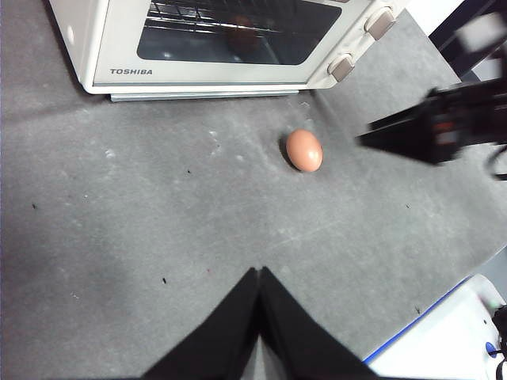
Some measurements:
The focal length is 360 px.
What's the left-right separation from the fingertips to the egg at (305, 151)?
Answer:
5.7 centimeters to the right
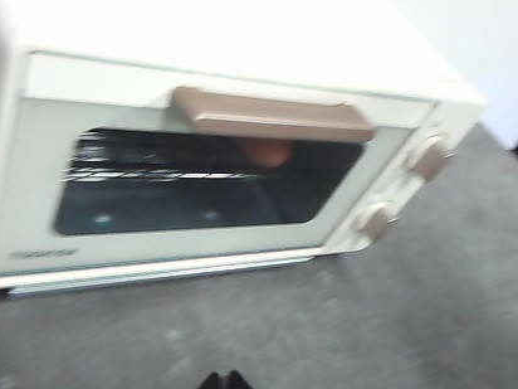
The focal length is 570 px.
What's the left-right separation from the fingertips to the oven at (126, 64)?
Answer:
4.7 centimeters to the left
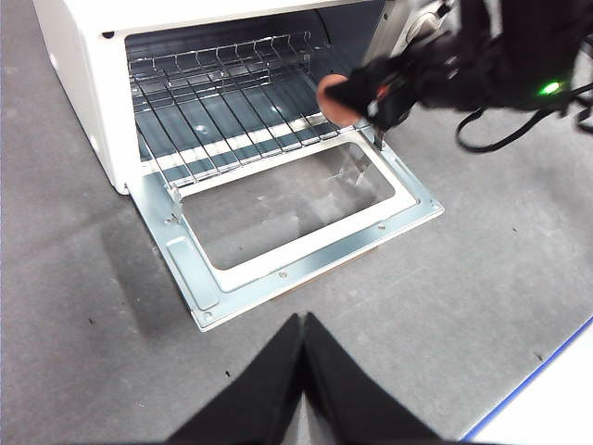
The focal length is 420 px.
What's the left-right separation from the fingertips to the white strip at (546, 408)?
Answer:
23.5 centimeters to the right
